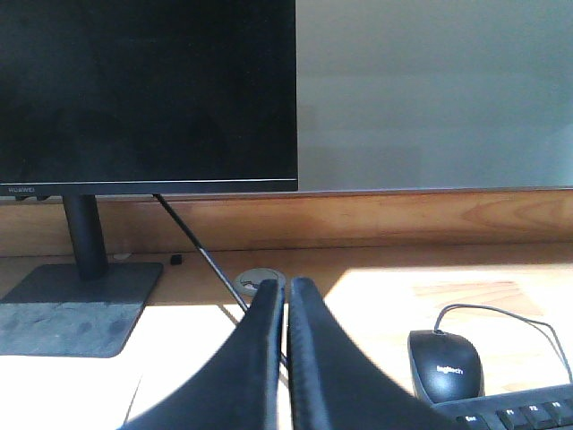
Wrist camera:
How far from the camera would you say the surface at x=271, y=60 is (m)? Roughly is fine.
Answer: About 0.42 m.
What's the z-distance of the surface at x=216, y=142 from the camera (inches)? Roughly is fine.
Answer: About 17 in.
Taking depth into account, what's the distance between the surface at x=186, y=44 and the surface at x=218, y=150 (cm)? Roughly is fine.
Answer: About 10 cm.
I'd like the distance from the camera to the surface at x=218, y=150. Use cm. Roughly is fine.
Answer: About 44 cm.
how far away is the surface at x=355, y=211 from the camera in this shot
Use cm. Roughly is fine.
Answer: About 65 cm.
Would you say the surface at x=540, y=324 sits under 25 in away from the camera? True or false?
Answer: True.
